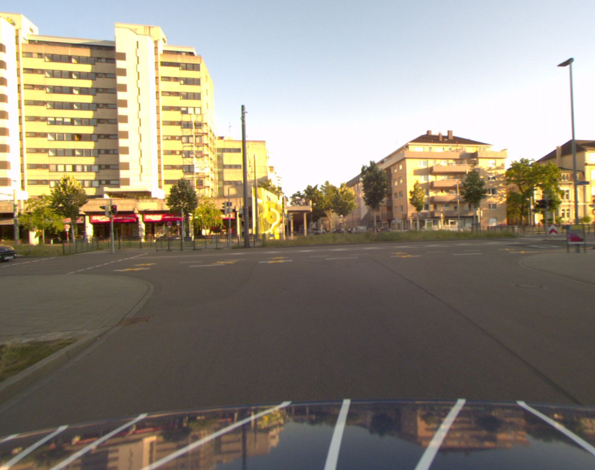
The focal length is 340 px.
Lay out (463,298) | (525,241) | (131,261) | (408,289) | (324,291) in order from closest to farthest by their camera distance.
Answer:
(463,298) < (408,289) < (324,291) < (131,261) < (525,241)

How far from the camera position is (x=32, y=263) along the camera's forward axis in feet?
68.2

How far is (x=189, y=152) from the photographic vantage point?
67589 millimetres

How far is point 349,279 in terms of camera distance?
1017cm

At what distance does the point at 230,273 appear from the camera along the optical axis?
12972 millimetres

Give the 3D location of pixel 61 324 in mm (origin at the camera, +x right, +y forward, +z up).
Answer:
(-4298, 7138, -1664)

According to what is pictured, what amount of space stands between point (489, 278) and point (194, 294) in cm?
827

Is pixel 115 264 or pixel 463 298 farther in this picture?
pixel 115 264

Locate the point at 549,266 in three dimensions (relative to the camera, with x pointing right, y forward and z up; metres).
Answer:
(8.75, 10.55, -1.10)

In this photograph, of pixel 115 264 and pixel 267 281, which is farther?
pixel 115 264

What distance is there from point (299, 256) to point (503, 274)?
33.4 feet

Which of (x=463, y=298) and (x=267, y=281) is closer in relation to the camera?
(x=463, y=298)

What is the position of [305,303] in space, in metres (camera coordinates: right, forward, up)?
(0.25, 7.52, -1.49)

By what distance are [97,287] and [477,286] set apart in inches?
434

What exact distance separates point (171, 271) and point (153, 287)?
12.4 ft

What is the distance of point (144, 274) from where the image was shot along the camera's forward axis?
14292 mm

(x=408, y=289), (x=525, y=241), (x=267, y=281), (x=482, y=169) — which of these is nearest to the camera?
(x=408, y=289)

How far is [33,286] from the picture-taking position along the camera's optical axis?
12.2 m

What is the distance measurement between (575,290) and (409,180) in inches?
2205

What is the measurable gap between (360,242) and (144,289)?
55.3 feet

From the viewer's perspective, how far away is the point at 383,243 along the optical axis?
24.0 meters

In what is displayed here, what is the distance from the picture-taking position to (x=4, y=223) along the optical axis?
55580 millimetres

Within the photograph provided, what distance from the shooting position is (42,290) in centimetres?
1134
